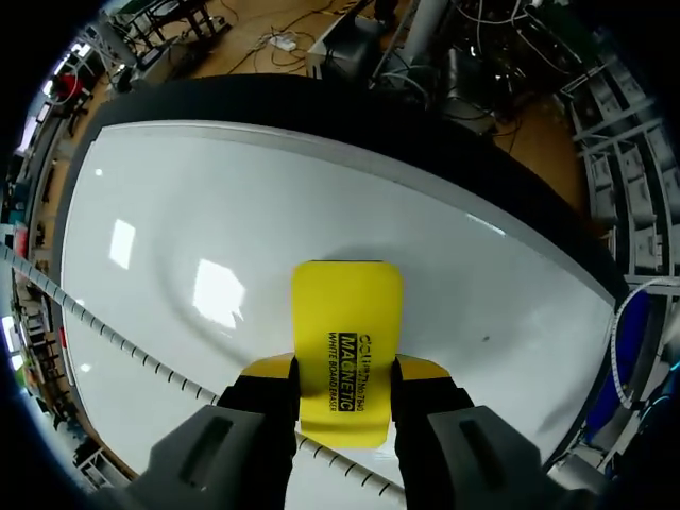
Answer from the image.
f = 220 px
Could you estimate how far the spot at (208,289) is from the camera? I need it in mm. Return JSON. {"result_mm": 128}
Depth comparison between the eraser located at (347,352) and the spot at (176,199): which is farther? Return JSON. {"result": "spot at (176,199)"}
What's the range from the camera to the spot at (397,196)? I need it in mm. Return JSON. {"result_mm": 135}
How far would I have to move to get from the eraser located at (347,352) to the spot at (397,196) in a straight line? I need it in mm. Return JSON. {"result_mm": 97}
Can you estimate how far the spot at (434,357) is from the spot at (176,199)? I need it in mm. Return JSON. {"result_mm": 217}
the depth at the spot at (208,126)? I need it in mm. Return JSON. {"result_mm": 130}
Tell me how far into the scene the spot at (347,251) sits, measured from the camera. I need it in mm. Return JSON. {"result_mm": 133}
